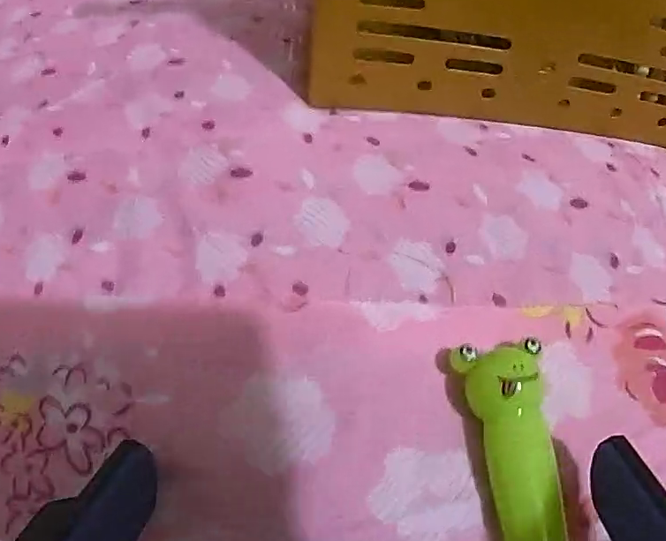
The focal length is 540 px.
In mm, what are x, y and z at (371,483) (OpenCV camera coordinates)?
(8, 47, 114)

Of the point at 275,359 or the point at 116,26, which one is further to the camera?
the point at 116,26

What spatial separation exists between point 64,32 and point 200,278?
15.0 centimetres

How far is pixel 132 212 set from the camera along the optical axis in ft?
0.492

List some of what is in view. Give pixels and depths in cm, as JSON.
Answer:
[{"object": "pink floral tablecloth", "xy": [106, 192], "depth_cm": 15.3}, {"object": "green frog-handled utensil", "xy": [526, 510], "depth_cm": 10.3}]

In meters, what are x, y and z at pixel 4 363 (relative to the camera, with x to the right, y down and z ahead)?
(-0.086, 0.023, 0.122)

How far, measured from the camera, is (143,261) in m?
0.141

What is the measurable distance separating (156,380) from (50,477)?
0.036m

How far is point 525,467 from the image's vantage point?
0.107 metres

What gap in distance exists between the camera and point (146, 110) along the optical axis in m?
0.174

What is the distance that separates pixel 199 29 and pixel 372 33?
0.271 ft

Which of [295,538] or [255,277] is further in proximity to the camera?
[255,277]

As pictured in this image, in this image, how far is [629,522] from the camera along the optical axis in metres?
0.086

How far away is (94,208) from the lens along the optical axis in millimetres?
150

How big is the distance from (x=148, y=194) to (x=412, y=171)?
0.261 feet

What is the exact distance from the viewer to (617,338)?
136mm

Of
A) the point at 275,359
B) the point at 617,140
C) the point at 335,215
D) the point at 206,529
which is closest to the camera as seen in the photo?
the point at 206,529

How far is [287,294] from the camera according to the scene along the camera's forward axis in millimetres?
139
